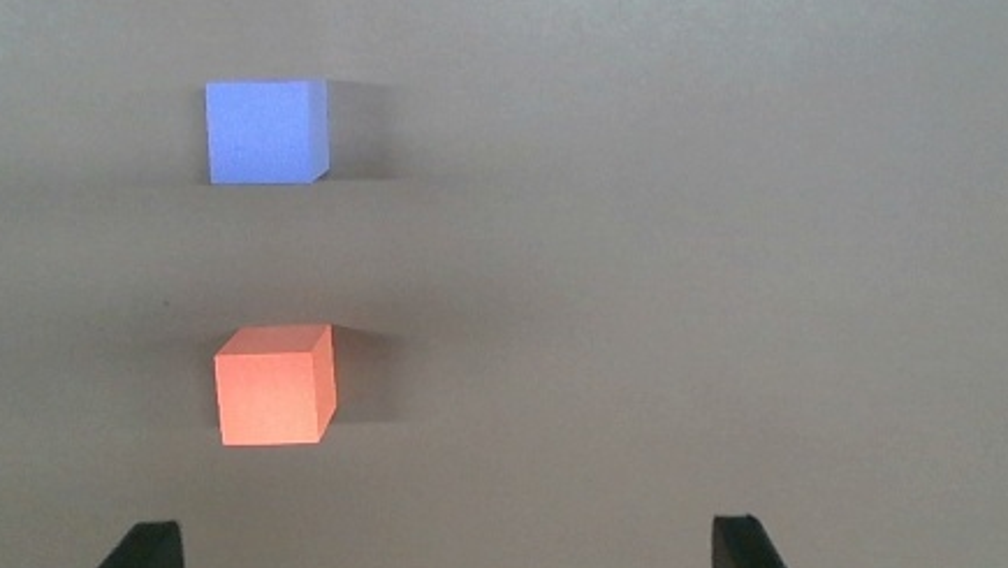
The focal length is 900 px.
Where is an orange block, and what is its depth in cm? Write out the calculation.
Location: (274, 372)
Opposite edges: (216, 389), (334, 381)
Apparent size = √((334 − 216)² + (389 − 381)²) = 118 px
Real size ≈ 7.4 cm
Distance from the camera = focal length × real size ÷ apparent size = 900 × 7.4 ÷ 118 = 56.4 cm
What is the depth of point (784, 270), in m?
0.600
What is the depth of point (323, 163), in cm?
56.5
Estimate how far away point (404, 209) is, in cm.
59.5
